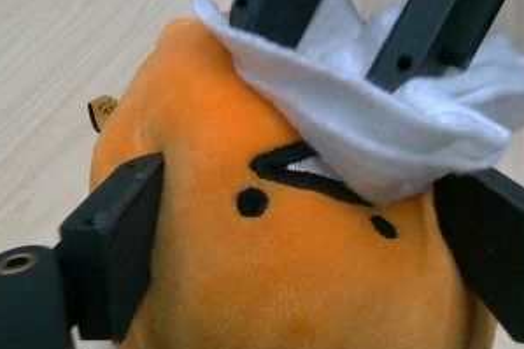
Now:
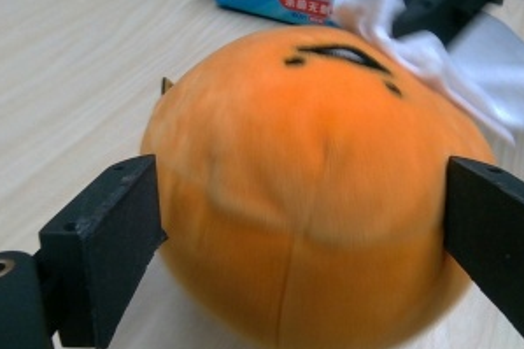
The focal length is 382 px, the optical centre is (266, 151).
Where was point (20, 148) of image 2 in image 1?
out of view
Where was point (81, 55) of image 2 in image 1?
[33, 41]
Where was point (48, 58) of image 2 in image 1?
[0, 50]
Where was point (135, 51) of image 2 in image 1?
[87, 28]
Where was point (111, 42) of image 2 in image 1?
[61, 24]
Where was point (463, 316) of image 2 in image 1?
hidden
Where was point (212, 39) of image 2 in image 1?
[164, 3]
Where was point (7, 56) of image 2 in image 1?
out of view
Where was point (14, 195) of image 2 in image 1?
out of view
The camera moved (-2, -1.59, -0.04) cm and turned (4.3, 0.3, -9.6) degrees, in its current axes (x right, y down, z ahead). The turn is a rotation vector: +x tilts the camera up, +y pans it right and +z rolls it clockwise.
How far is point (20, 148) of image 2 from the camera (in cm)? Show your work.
Match in image 1: out of view, so can't triangulate
Depth by eye ≈ 21.9 cm
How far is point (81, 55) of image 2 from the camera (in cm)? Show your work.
Match in image 1: (33, 41)
Lens distortion: small
With the camera's turn undone = (33, 41) rotated by (-4.3, -0.3, 9.6) degrees = (54, 35)
Disparity in x = 54 - 81 = -27 px
Pixels from centre = 54 - 266 = -212 px
Depth = (focal length × move right - pixels from centre × move ahead) / disparity = (382 × (-2) - (-212) × (-0.04)) / (-27) = (-764 - 8.48) / (-27) = -772.48 / (-27) = 28.6 cm
